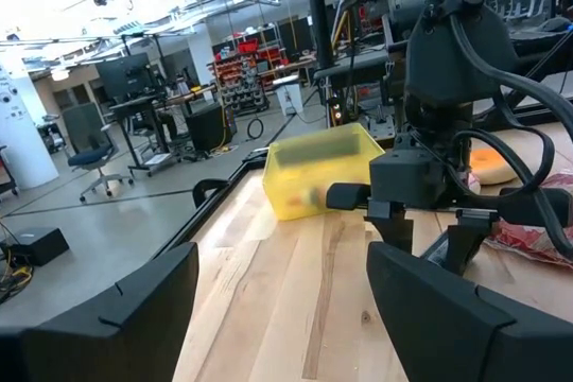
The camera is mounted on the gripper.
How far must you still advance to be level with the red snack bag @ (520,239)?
About 7.8 inches.
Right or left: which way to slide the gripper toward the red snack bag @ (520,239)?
Right.
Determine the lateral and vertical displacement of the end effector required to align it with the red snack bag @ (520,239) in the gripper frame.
Right 9.7 inches, then down 3.9 inches.
